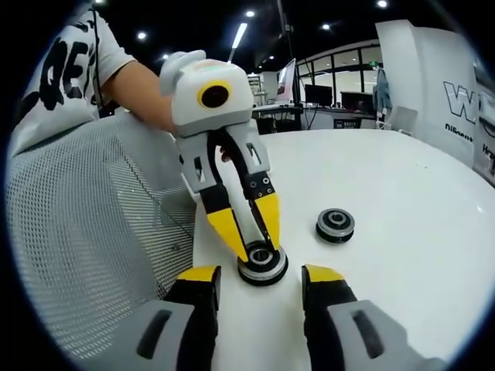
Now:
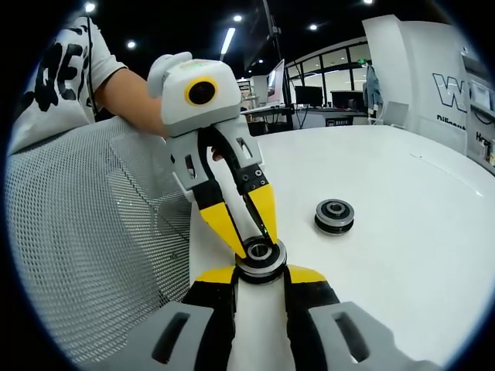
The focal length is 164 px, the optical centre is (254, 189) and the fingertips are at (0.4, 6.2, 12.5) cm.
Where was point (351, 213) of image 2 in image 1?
[352, 224]
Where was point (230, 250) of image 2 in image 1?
[233, 252]
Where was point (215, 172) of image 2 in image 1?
[223, 176]
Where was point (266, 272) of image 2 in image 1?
[266, 276]
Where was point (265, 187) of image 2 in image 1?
[271, 195]
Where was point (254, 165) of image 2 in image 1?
[262, 173]
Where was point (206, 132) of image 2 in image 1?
[216, 134]
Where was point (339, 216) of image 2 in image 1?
[339, 226]
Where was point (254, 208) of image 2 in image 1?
[259, 215]
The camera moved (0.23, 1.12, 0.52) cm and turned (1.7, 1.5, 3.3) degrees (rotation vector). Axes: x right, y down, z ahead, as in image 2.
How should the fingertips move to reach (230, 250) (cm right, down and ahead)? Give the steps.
Match in image 1: (233, 252)
Lens distortion: small
Corrected for the turn = (233, 252) rotated by (-1.7, -1.5, -3.3) degrees = (232, 259)
Parallax in y = 259 - 250 = 9 px, too small to triangulate
Estimated depth: about 15.1 cm
Right of the camera: about -2.4 cm
Down from the camera: about 5.9 cm
Offset = (right, down, depth) - fingertips = (-2.4, 5.9, 15.1) - (0.4, 6.2, 12.5) = (-2.8, -0.3, 2.6) cm
Is that point where the fingertips would close? no
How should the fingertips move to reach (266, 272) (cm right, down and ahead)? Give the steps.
Match in image 1: (266, 276)
Lens distortion: too large to triangulate
Estimated depth: about 10.7 cm
Right of the camera: about 0.9 cm
Down from the camera: about 6.0 cm
Offset = (right, down, depth) - fingertips = (0.9, 6.0, 10.7) - (0.4, 6.2, 12.5) = (0.5, -0.2, -1.8) cm
Is that point where the fingertips would close? yes
